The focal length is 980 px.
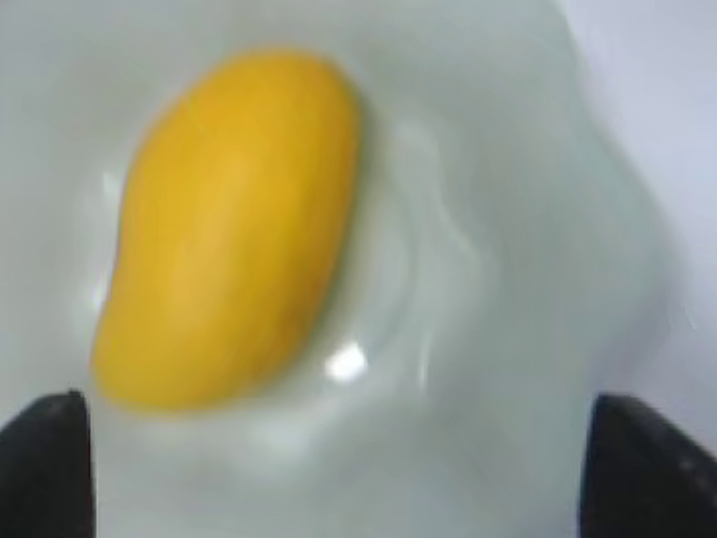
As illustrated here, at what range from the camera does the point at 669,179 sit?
0.932 feet

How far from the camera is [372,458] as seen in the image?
290 mm

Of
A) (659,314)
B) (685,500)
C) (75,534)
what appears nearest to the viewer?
(685,500)

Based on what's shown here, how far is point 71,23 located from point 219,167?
0.250 feet

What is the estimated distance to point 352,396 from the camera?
292mm

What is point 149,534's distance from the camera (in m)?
0.301

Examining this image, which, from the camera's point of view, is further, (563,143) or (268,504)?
(268,504)

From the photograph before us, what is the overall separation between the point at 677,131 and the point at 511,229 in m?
0.055

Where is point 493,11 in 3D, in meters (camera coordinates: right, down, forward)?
(0.036, -0.070, 0.265)

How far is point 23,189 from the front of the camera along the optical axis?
0.293 metres

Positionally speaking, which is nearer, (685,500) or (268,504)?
(685,500)

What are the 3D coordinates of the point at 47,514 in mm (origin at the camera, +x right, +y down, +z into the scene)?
(-33, 26, 104)

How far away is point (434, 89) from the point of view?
0.297 m

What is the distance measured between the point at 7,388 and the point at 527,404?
144 millimetres

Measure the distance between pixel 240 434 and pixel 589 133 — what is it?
13.3cm

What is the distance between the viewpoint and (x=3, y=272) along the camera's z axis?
0.934 ft

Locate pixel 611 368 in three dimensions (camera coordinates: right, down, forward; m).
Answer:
(0.070, 0.027, 0.281)

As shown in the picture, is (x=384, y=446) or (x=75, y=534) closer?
(x=75, y=534)

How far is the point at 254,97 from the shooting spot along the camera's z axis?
25.9cm

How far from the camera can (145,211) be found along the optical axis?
264mm

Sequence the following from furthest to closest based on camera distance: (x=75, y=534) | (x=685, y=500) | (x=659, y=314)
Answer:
(x=659, y=314) → (x=75, y=534) → (x=685, y=500)

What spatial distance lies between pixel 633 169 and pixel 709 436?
0.075 meters
